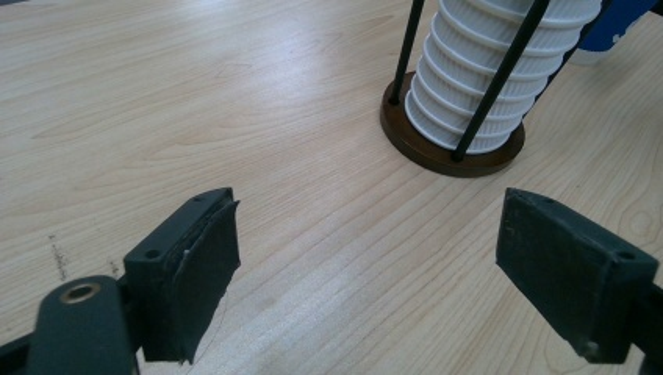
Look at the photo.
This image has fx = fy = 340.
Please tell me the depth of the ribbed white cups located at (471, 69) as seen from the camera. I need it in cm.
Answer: 18.3
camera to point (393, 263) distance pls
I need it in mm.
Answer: 185
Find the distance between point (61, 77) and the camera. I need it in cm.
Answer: 24.6
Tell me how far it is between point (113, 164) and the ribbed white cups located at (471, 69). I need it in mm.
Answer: 216
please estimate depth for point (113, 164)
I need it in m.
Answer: 0.204
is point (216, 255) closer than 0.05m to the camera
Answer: Nope.
